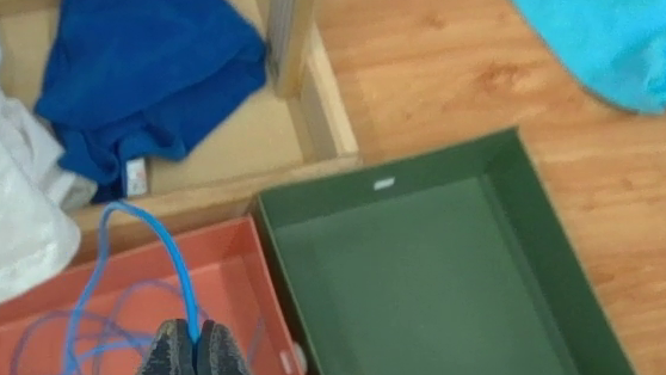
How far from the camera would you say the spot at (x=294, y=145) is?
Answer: The camera sees the spot at (x=294, y=145) at a depth of 58.3 cm.
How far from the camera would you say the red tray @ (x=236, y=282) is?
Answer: The camera sees the red tray @ (x=236, y=282) at a depth of 52.9 cm.
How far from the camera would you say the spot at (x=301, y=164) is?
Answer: The camera sees the spot at (x=301, y=164) at a depth of 57.6 cm.
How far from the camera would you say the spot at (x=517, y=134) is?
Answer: The camera sees the spot at (x=517, y=134) at a depth of 55.2 cm.
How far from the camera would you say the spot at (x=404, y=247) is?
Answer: The camera sees the spot at (x=404, y=247) at a depth of 56.5 cm.
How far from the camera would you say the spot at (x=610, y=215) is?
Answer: The camera sees the spot at (x=610, y=215) at a depth of 60.6 cm.
